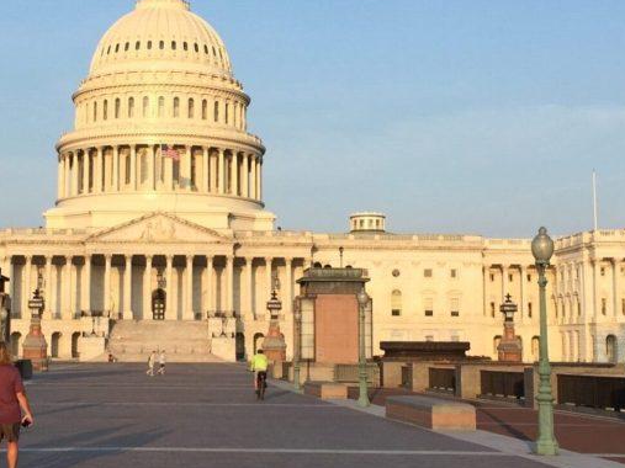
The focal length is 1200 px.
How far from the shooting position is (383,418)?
32660 millimetres

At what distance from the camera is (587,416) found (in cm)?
3398

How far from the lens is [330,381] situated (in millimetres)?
48178

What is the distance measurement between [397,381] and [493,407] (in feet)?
51.8

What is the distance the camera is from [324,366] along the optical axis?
5447 cm

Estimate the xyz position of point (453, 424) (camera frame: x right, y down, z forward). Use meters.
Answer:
(3.18, 4.34, 27.88)

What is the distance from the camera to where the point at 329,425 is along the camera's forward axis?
29.3 m

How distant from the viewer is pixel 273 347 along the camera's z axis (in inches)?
2666

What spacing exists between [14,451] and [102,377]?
47.6 m

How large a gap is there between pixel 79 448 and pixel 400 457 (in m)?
5.81

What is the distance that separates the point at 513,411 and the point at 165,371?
43204 mm

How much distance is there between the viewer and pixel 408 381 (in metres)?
53.2

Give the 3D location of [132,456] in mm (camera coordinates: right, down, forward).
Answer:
(-3082, 3800, 20463)

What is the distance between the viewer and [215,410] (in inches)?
1371

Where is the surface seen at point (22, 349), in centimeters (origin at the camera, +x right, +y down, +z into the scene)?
(-1848, 736, 7572)

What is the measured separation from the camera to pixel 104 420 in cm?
2992
